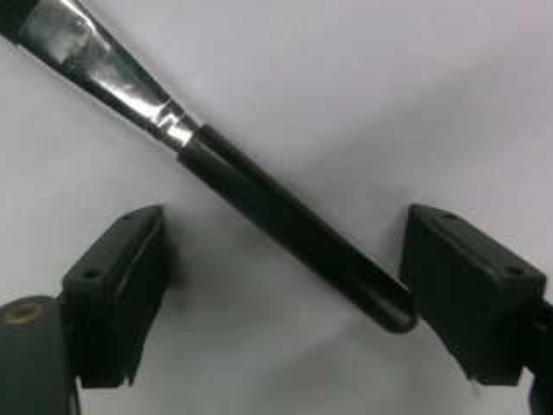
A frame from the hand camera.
How long is the handle at pixel (209, 156) physically? No need to be exact. Answer: I make the handle at pixel (209, 156) about 65 mm.
how far away is the brush from the camera in this shot
No need to be exact. Answer: Close to 79 mm.
For this image, determine the depth of the handle at pixel (209, 156). No need to be exact. Answer: 80 mm.
